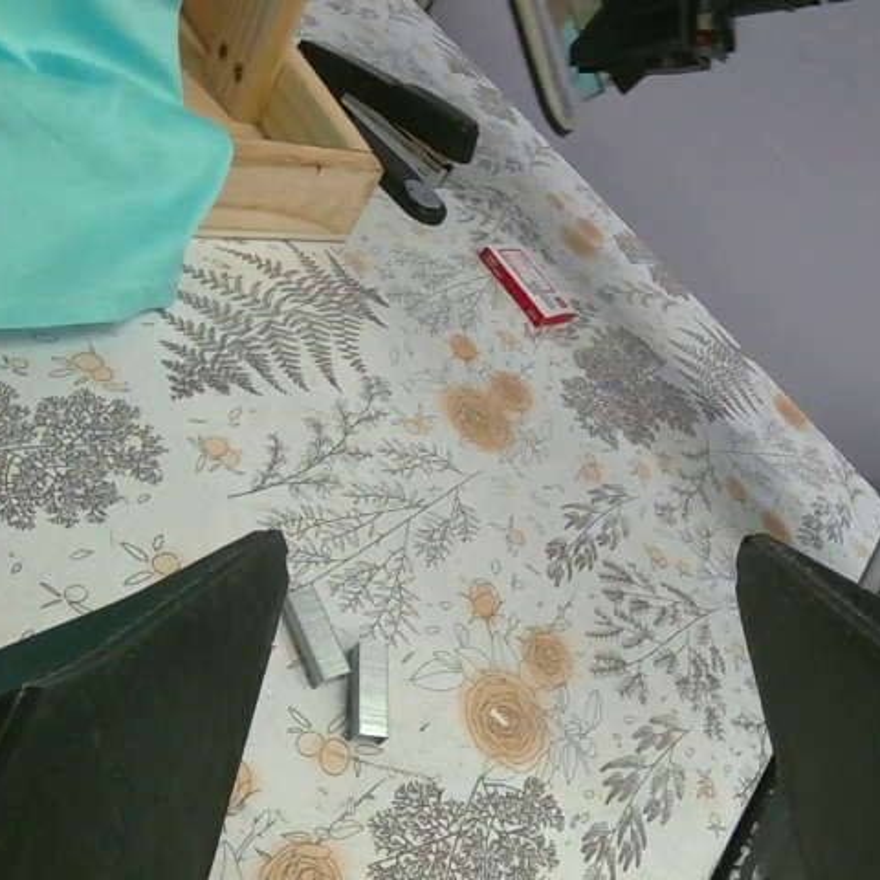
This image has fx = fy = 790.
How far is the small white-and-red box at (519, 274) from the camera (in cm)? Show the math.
Real size ≈ 7.0 cm
Edges: (497, 248), (559, 323)
Size in the image = √((559 − 497)² + (323 − 248)²) = 97 px
Distance from the camera = focal length × real size ÷ size in the image = 790 × 7.0 ÷ 97 = 57.0 cm
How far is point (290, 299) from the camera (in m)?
0.410
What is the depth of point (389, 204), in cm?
52.6
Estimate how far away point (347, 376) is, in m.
0.400
